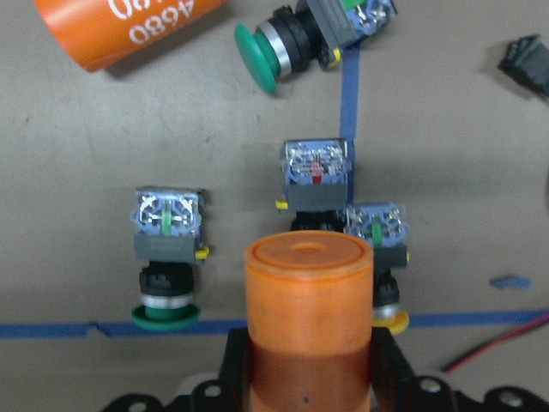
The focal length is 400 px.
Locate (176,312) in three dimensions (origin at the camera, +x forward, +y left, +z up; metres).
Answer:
(0.222, 0.056, -0.058)

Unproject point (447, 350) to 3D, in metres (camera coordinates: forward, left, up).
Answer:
(0.269, -0.115, -0.097)

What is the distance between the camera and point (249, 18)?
0.23m

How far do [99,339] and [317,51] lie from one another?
218 mm

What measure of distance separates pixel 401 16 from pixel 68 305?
265 mm

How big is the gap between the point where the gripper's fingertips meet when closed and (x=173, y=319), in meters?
0.09

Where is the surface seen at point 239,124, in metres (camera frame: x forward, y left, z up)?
(0.235, 0.022, 0.049)

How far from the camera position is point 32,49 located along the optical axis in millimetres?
221

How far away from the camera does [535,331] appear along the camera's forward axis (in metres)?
0.27

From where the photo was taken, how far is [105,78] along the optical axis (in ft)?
0.74

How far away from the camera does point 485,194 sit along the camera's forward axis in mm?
252

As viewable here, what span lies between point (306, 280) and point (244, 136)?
13.2cm

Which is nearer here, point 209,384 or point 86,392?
point 209,384

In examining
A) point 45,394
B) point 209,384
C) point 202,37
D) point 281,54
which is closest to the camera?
point 209,384

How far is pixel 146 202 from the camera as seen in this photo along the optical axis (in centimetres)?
21.2

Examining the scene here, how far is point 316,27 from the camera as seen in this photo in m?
0.20

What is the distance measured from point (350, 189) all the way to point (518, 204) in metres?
0.11

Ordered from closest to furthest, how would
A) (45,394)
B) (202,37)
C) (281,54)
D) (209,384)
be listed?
(209,384), (281,54), (202,37), (45,394)

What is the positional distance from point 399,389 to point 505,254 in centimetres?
18.5

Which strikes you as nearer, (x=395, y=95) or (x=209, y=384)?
(x=209, y=384)

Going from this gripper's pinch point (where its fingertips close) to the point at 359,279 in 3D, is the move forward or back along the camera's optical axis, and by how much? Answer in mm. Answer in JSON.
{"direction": "back", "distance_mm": 30}

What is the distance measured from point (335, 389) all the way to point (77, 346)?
0.19 meters

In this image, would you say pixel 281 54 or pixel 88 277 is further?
pixel 88 277

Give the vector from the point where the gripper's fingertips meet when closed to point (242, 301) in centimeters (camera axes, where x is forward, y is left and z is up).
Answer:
(9.4, 3.5, -0.3)

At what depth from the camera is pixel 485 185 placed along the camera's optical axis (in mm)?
251

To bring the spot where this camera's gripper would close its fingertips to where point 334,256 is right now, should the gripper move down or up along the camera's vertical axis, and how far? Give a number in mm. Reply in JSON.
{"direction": "up", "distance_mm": 41}

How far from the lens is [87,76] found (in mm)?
225
